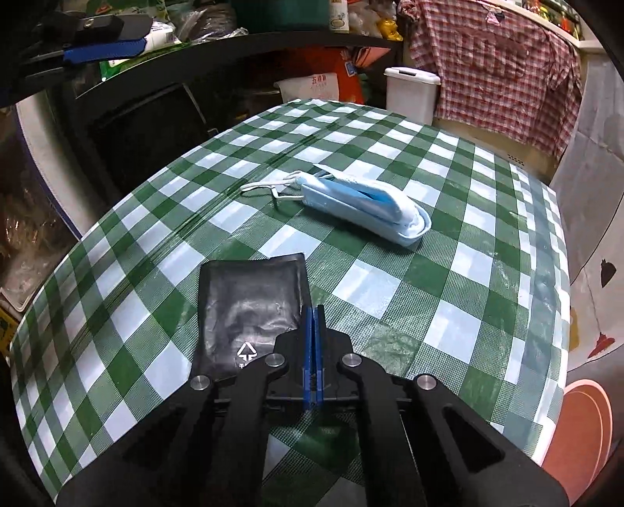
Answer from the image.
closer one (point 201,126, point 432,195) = point 432,195
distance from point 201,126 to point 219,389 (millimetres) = 525
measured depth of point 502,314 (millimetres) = 118
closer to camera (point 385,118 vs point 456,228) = point 456,228
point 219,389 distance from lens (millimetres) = 68
